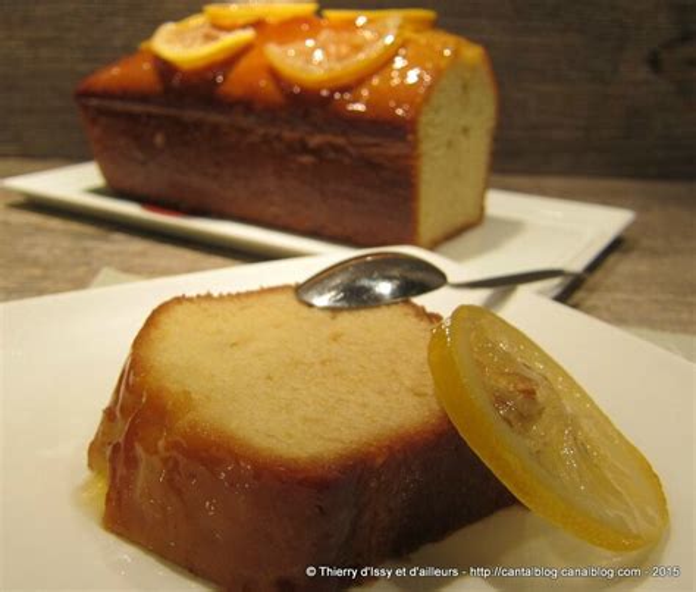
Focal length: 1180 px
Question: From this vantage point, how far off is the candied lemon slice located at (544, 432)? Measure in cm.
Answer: Maybe 23.9 centimeters.

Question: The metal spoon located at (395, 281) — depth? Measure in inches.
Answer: The depth is 12.5 inches.

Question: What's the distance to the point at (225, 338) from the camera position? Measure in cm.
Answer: That's 27.7 centimeters.

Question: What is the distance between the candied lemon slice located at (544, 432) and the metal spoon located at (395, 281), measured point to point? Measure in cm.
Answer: approx 8.9 centimeters

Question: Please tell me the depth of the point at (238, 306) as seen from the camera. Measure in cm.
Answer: I'd say 29.5 centimeters.

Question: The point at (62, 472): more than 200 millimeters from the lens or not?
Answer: Yes

